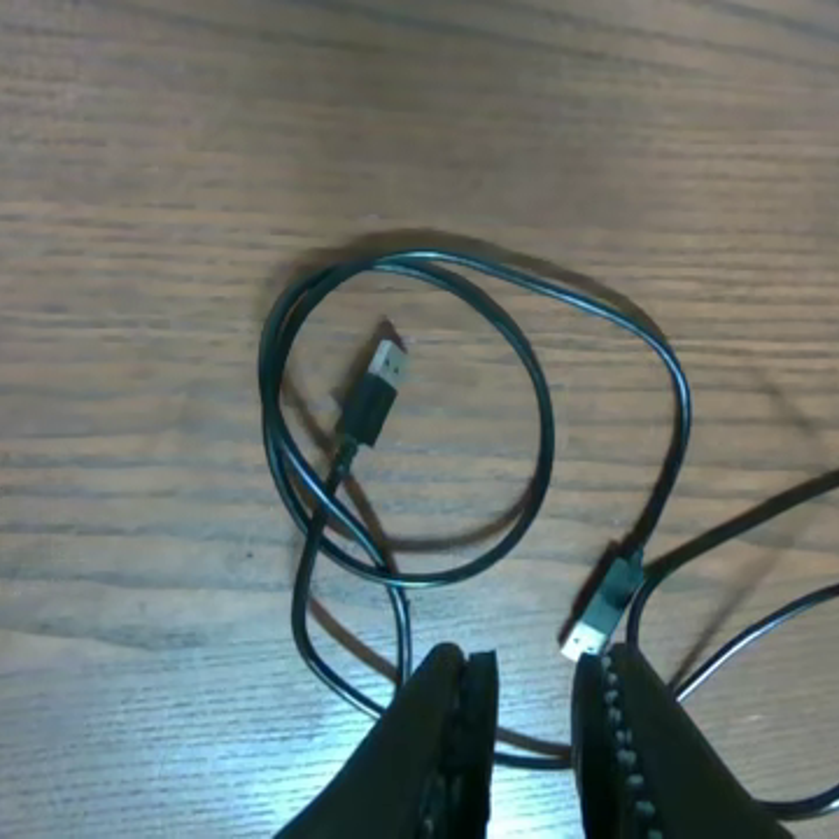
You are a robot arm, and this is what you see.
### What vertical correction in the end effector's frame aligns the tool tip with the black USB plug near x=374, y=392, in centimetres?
2.7 down

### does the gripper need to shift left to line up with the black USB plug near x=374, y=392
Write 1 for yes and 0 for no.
1

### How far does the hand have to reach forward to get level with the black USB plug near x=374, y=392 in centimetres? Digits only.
15.2

